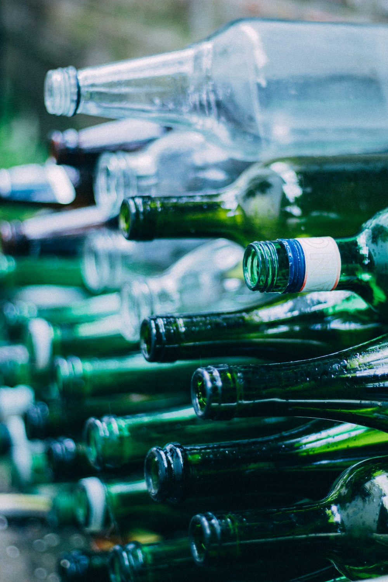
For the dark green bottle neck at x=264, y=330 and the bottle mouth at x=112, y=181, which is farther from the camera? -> The bottle mouth.
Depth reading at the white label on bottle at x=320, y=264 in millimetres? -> The depth is 511 mm.
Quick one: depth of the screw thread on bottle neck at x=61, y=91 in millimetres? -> Maybe 613 mm.
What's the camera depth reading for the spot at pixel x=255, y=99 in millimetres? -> About 622 mm from the camera.
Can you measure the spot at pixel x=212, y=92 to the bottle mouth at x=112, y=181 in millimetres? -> Around 95 mm, point to point.
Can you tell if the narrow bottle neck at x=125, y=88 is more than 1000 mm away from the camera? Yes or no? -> no
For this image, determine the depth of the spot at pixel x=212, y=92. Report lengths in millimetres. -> Roughly 630 mm.
